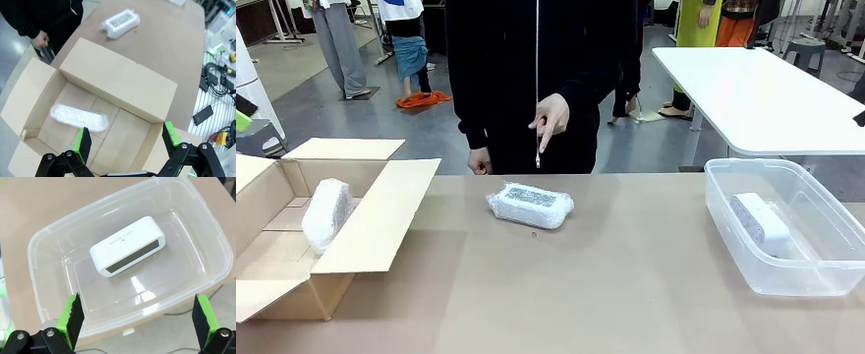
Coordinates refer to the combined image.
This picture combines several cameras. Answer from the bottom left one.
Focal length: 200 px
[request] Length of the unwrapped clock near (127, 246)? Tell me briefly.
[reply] Roughly 5.2 in.
